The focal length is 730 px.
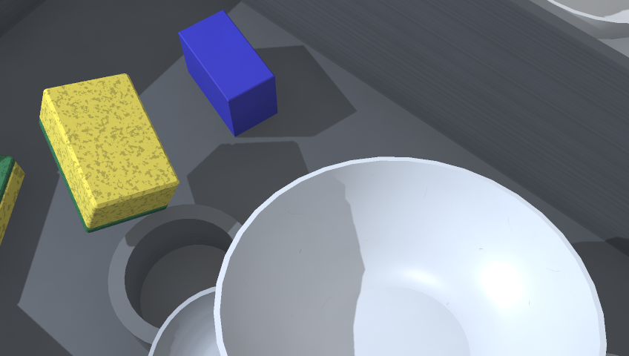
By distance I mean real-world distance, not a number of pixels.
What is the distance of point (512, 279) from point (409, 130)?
0.614 ft

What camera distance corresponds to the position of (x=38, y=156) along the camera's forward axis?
0.55 metres

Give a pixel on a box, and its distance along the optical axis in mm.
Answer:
(229, 72), 526 mm

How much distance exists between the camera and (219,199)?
0.54m

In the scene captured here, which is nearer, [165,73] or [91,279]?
[91,279]

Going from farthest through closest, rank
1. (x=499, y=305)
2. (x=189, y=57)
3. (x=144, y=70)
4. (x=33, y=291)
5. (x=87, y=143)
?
(x=144, y=70)
(x=189, y=57)
(x=33, y=291)
(x=87, y=143)
(x=499, y=305)

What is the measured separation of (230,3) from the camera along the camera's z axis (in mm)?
621

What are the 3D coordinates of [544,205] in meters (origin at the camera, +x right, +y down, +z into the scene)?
(0.170, 0.020, 0.539)

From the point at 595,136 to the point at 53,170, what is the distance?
38.5cm

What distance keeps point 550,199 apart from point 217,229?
0.24 meters

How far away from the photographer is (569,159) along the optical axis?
0.48 m

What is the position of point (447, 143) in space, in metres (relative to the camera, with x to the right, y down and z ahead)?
(0.103, -0.027, 0.561)

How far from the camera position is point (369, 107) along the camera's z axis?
0.58m

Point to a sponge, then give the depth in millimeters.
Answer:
(107, 151), 443 millimeters

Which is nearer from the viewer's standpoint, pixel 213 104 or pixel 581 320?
pixel 581 320

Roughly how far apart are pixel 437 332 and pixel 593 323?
86 mm

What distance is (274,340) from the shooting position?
0.39 meters

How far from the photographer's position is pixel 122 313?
0.45 meters

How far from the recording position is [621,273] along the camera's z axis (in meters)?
0.52
